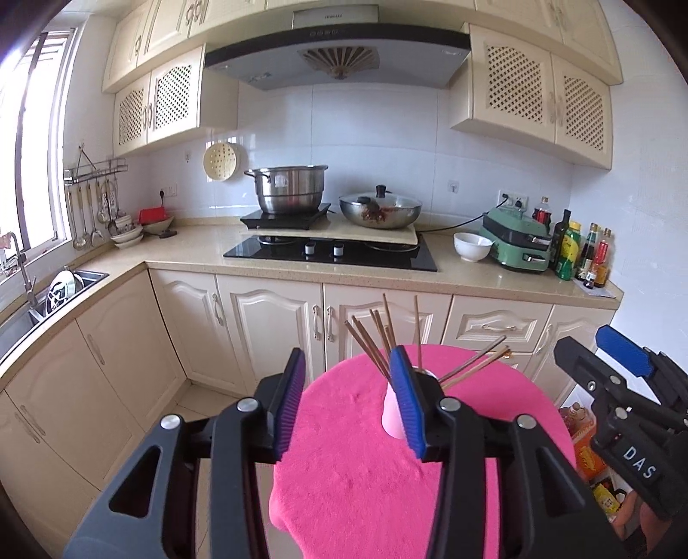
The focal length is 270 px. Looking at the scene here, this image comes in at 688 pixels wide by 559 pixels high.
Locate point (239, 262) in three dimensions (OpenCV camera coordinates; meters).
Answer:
(-0.367, -0.086, 0.854)

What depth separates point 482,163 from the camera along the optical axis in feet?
3.429

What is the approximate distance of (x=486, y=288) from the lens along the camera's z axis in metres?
0.728

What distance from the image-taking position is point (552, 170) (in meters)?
0.964

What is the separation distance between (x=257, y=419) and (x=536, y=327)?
0.996 meters

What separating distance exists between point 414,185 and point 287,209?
614 millimetres

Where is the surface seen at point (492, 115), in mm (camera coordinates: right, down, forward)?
(523, -618, 691)

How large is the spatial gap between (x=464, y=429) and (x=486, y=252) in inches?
37.06

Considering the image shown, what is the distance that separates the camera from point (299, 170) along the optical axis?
859mm

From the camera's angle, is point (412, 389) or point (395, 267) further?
point (395, 267)

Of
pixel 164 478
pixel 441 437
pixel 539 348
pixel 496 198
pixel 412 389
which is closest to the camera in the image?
pixel 164 478

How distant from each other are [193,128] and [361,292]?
103.1 cm

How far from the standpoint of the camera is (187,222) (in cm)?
141.3

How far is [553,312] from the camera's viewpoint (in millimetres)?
723

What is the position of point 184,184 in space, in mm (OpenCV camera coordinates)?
(-994, -637, 1313)

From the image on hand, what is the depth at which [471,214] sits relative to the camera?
116.5cm

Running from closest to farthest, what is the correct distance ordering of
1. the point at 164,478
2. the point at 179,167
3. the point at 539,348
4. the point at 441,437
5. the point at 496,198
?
the point at 164,478, the point at 441,437, the point at 539,348, the point at 496,198, the point at 179,167

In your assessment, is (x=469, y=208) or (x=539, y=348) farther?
(x=469, y=208)

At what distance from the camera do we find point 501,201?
3.619ft

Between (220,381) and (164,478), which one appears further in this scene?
(220,381)

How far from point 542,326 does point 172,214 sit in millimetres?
2055

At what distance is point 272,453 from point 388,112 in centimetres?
129.8

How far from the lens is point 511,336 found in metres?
0.798
